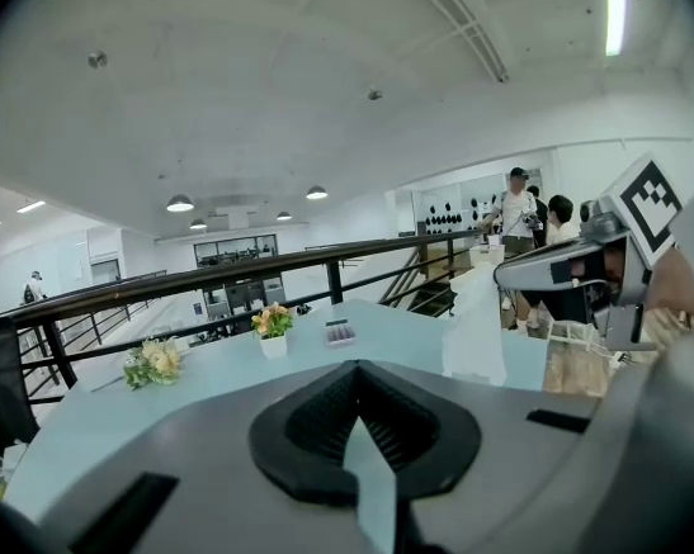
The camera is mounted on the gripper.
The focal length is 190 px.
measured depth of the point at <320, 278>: 604 cm
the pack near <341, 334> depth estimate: 56 cm
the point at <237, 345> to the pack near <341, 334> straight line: 35 cm
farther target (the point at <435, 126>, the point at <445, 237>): The point at <435, 126>
